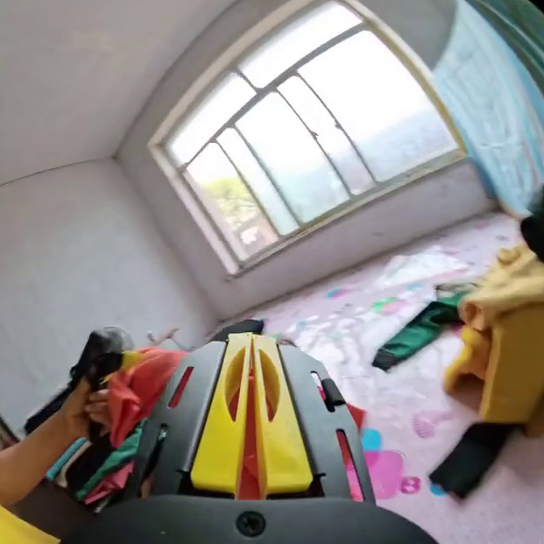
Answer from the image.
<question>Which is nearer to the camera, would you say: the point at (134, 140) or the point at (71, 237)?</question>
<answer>point at (71, 237)</answer>
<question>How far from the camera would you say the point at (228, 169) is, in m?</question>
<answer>2.99</answer>
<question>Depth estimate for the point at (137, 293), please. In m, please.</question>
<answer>2.71</answer>
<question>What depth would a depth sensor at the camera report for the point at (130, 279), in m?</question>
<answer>2.70</answer>
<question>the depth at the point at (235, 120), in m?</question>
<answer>2.68</answer>
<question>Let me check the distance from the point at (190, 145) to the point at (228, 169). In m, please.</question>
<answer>0.66</answer>
